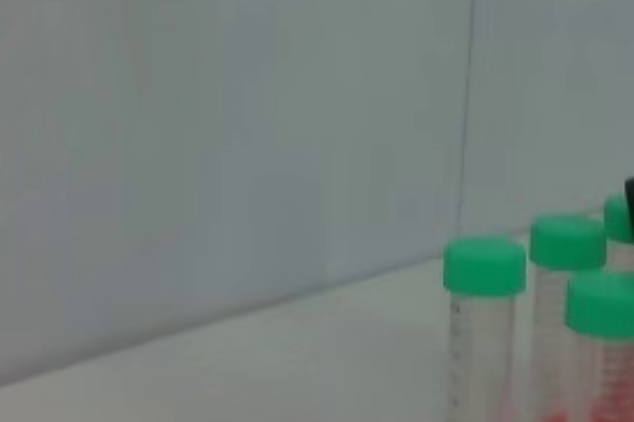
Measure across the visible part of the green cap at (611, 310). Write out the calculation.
Physical size ≈ 1.5 cm
Edge pixels: (611, 274), (611, 338)
Size in pixels = 338 - 274 = 64 px
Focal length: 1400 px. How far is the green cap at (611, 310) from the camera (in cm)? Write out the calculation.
Depth = focal length · physical size / size in pixels = 1400 · 1.5 / 64 = 32.8 cm
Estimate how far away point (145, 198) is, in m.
0.588
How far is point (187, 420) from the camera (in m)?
0.520
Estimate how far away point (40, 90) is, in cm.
54.0
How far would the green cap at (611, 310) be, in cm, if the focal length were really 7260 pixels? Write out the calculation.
Depth = focal length · physical size / size in pixels = 7260 · 1.5 / 64 = 170.2 cm
